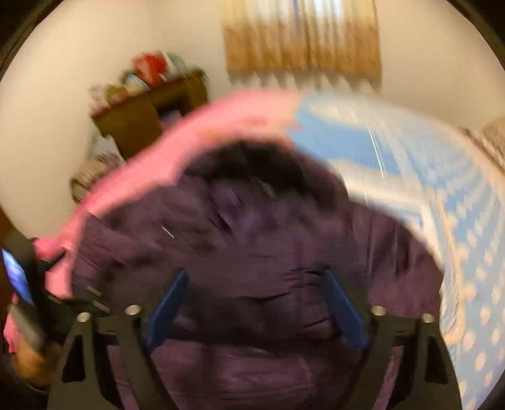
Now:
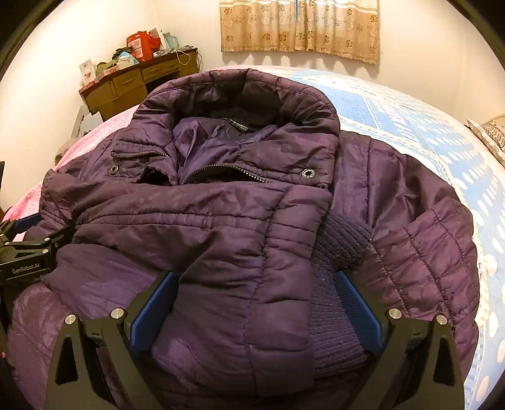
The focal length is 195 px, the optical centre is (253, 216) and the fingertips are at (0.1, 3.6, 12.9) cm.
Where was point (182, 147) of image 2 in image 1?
[224, 215]
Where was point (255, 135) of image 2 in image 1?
[282, 204]
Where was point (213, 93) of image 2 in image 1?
[244, 161]
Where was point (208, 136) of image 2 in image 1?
[242, 202]
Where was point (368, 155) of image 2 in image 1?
[370, 225]
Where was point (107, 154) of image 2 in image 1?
[152, 215]
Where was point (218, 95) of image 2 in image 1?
[248, 162]
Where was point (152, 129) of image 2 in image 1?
[193, 195]
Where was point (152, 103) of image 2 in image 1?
[188, 171]
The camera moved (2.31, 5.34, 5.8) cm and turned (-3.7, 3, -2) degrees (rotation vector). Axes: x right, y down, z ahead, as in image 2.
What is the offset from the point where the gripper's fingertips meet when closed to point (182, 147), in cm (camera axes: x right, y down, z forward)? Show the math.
Match in image 1: (224, 215)
Lens distortion: too large to triangulate
Depth by eye ≈ 17.2 cm
Right of the camera ≈ -6.9 cm
Down from the camera ≈ -6.8 cm
From the fingertips = (right, down, depth) - fingertips = (-6.9, -6.8, 17.2) - (0.1, 3.6, 12.9) = (-7.0, -10.4, 4.3) cm
Between the fingers? no
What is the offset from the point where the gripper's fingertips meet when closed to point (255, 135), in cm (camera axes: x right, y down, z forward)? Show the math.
Match in image 1: (282, 204)
Lens distortion: too large to triangulate
Depth by eye ≈ 19.4 cm
Right of the camera ≈ 0.2 cm
Down from the camera ≈ -8.7 cm
From the fingertips = (right, down, depth) - fingertips = (0.2, -8.7, 19.4) - (0.1, 3.6, 12.9) = (0.1, -12.3, 6.5) cm
Between the fingers? no
